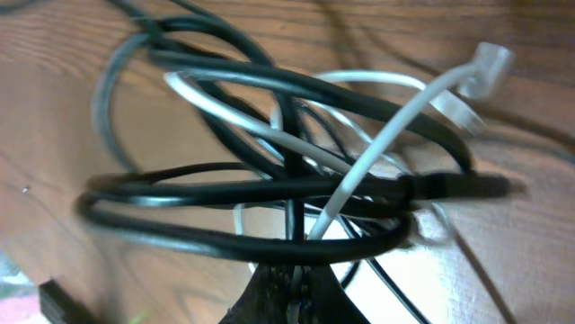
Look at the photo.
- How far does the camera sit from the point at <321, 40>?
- about 19.5 centimeters
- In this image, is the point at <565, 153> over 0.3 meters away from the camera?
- no
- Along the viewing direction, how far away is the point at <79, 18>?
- about 34.8 centimeters
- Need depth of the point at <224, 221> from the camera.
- about 27.3 centimeters
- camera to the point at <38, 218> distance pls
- about 52.8 centimeters
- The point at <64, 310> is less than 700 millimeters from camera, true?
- yes
